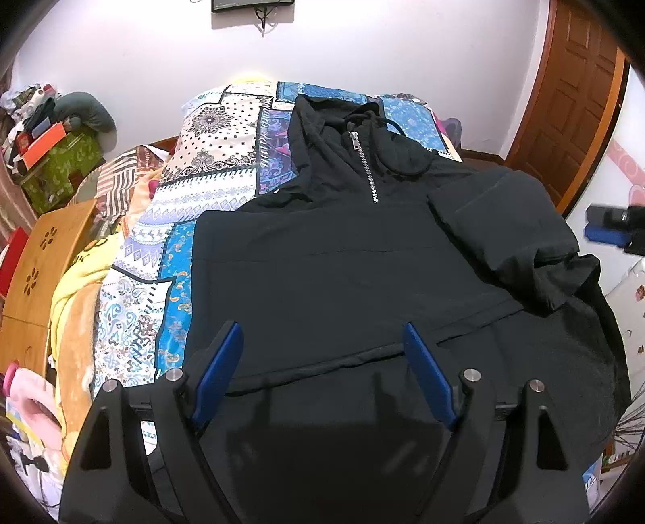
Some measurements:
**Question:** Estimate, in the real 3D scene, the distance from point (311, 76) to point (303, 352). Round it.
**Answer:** approximately 141 centimeters

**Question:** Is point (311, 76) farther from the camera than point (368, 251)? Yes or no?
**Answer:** yes

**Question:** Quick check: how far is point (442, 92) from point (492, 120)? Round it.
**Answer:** approximately 63 centimeters

